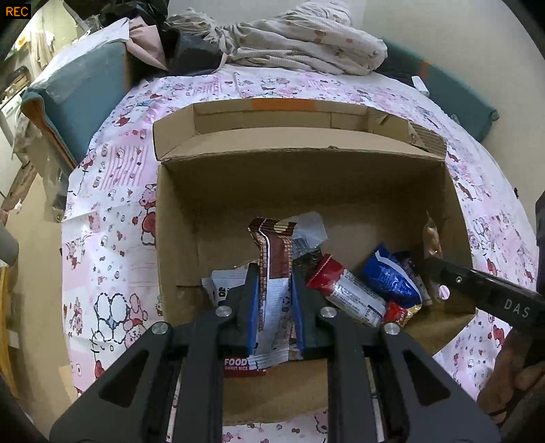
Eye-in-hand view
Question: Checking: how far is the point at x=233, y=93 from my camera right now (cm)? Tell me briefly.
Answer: Approximately 48.7 centimeters.

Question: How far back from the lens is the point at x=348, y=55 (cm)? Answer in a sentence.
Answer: It's about 67.2 centimeters away.

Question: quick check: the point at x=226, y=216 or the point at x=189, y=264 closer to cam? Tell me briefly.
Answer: the point at x=189, y=264

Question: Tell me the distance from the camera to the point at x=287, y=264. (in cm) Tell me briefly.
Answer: 11.4 centimeters.

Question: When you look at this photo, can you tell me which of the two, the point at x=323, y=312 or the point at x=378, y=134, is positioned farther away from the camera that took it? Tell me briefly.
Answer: the point at x=378, y=134

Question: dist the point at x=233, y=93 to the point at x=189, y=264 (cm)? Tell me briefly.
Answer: roughly 49.4 centimeters

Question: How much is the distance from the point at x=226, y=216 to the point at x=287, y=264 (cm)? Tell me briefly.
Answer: Somewhere around 12.5 centimeters.

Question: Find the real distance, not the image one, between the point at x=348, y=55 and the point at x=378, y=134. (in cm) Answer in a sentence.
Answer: It comes to 70.9 centimeters.

